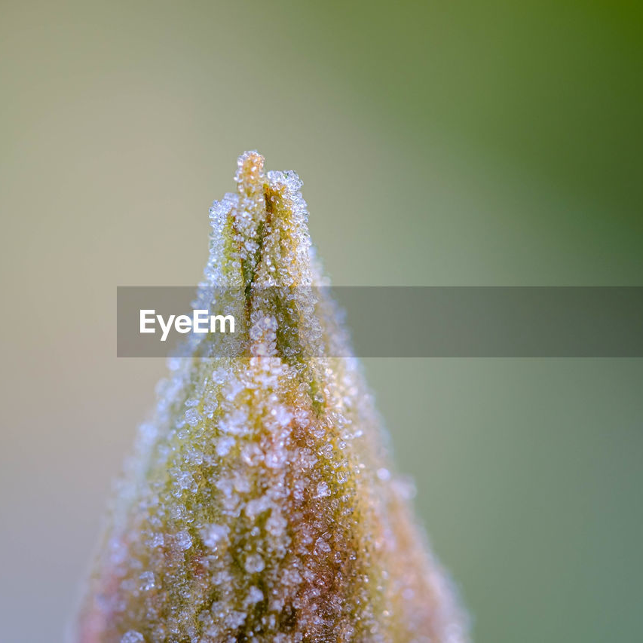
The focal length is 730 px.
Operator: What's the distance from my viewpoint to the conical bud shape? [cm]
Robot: 2 cm
